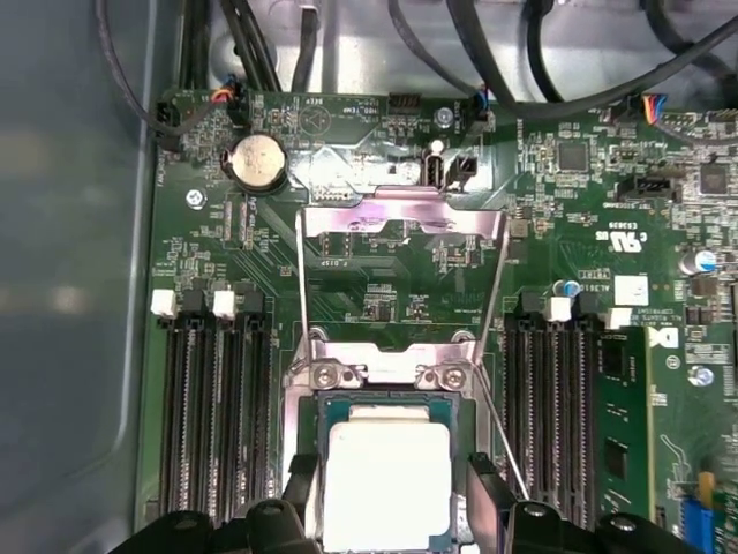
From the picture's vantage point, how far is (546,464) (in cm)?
16.6

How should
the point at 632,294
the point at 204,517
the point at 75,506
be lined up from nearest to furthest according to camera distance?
the point at 204,517 → the point at 75,506 → the point at 632,294

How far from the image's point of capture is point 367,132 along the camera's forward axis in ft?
0.585

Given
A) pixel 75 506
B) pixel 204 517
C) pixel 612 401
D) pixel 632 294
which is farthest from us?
pixel 632 294

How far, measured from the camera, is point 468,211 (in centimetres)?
17.5

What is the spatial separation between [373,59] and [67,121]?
12.2 centimetres

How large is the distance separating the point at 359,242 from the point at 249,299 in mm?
46

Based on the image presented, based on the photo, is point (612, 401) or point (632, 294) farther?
point (632, 294)

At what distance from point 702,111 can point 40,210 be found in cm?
23.7

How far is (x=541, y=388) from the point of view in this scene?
16.8 centimetres

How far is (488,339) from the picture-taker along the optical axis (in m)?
0.172

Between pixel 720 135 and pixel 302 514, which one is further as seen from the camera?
pixel 720 135

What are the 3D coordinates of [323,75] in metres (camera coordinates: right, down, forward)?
(-0.018, -0.088, 0.195)

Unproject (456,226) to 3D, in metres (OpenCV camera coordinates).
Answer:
(0.034, -0.021, 0.176)

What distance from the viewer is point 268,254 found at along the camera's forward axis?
0.172 m

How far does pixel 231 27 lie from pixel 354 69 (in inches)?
2.13

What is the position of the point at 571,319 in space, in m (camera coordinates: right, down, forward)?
(0.073, 0.013, 0.163)

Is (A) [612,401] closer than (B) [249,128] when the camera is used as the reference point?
Yes

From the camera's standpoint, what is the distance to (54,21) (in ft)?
0.392

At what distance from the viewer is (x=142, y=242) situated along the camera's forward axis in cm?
16.8

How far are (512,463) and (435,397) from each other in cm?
3.8

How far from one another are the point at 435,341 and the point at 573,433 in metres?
0.060

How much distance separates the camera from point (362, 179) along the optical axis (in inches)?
6.94
